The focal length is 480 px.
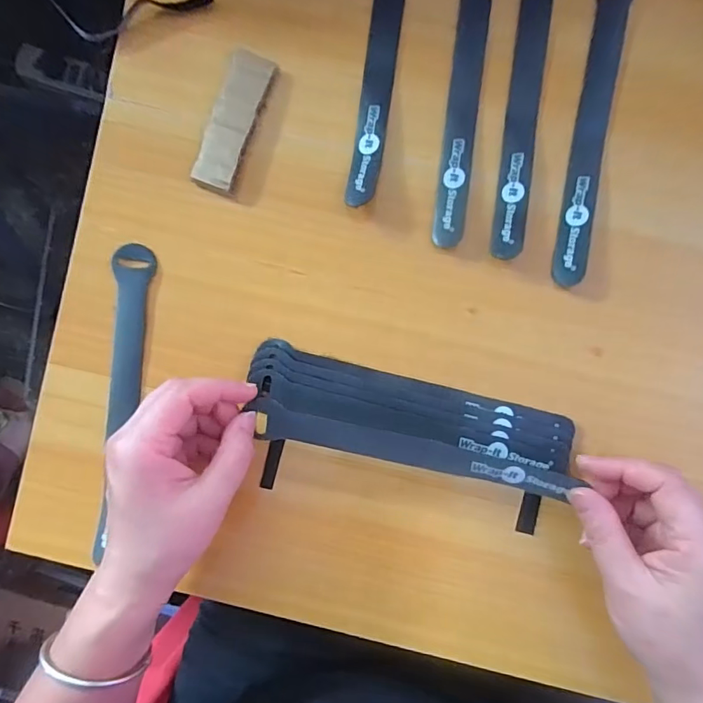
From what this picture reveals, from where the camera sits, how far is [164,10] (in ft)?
1.146

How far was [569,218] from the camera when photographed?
31.0 cm

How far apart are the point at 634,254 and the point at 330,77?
0.225 meters

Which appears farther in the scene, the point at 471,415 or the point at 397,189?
the point at 397,189

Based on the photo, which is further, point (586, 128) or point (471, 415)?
point (586, 128)

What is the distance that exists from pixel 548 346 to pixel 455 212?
0.102m

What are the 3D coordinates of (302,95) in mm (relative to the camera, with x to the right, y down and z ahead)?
(-31, -164, 338)

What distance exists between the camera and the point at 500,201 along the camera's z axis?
0.314 m

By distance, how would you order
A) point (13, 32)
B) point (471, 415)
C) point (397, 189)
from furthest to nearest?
point (13, 32), point (397, 189), point (471, 415)

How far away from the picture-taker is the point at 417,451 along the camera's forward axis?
0.269 metres

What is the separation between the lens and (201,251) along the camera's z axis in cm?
32.1

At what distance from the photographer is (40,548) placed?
12.22 inches

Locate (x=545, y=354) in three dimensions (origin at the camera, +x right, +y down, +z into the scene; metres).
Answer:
(0.122, 0.004, 0.302)

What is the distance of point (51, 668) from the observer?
23.1 cm

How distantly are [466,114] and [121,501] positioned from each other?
1.009 ft

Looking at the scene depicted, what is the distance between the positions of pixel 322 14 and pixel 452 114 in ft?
0.364

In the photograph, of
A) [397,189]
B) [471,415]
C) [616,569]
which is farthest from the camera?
[397,189]

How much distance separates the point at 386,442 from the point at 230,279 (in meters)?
0.146

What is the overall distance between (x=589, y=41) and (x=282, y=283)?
25.0cm

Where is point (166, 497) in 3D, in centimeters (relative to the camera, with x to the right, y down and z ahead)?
(-9.3, 7.4, 23.6)

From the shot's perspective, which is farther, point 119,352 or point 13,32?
point 13,32

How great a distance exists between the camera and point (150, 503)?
0.758 ft

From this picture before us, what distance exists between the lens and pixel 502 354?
0.301 meters
